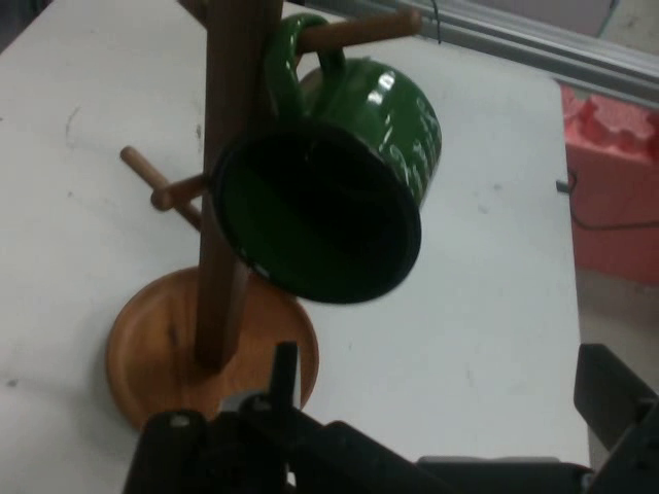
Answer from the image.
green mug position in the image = (330, 196)
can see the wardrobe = No.
